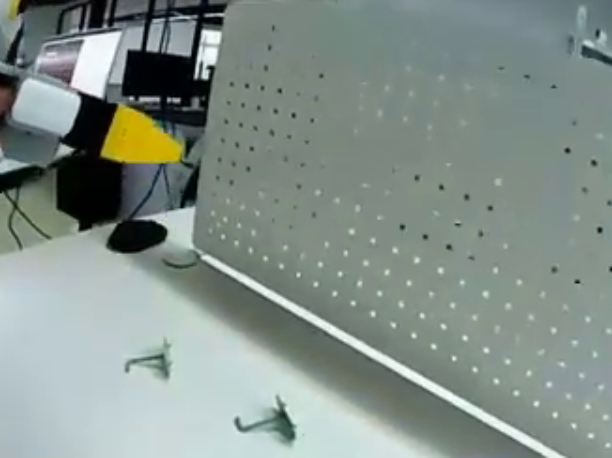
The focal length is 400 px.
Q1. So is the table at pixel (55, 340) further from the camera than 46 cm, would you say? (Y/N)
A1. N

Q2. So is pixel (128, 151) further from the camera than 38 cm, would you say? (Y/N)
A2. N

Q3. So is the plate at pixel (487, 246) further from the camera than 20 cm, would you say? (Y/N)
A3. Y

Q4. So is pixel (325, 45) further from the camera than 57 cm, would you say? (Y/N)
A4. N

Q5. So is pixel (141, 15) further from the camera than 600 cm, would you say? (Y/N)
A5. N

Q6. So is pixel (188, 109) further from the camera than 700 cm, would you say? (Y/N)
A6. N

